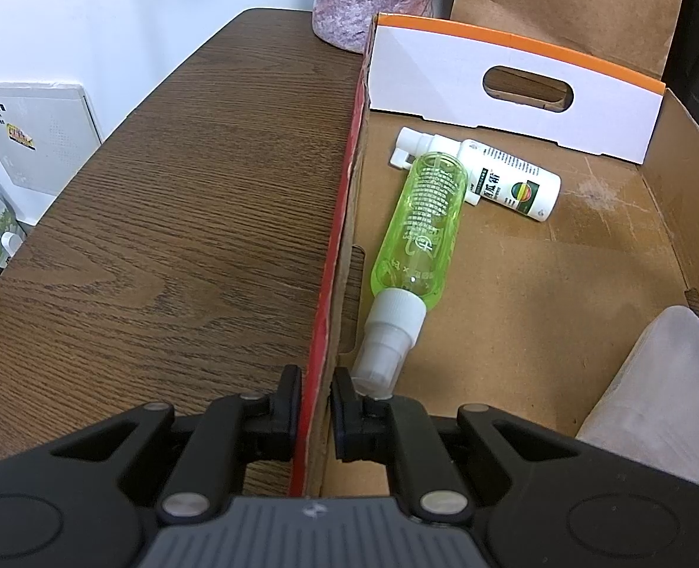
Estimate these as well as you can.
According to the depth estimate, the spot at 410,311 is seven inches from the camera.
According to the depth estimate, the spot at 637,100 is ten inches from the camera.
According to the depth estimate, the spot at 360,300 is eight inches from the camera.
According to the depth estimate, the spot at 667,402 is six inches from the camera.
